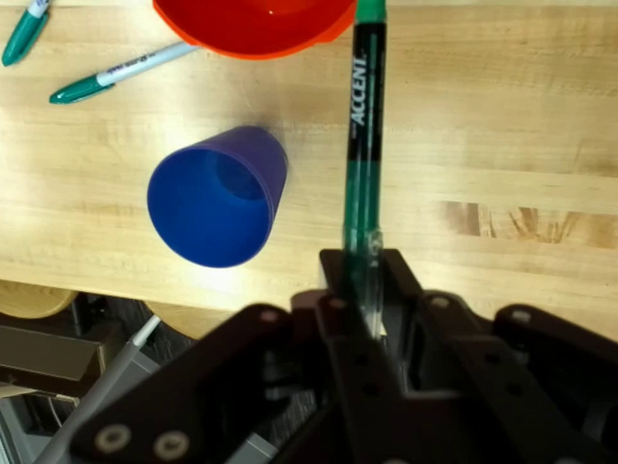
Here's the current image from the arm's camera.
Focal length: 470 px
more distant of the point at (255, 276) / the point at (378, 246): The point at (255, 276)
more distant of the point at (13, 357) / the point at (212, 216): The point at (13, 357)
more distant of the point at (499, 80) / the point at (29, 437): The point at (29, 437)
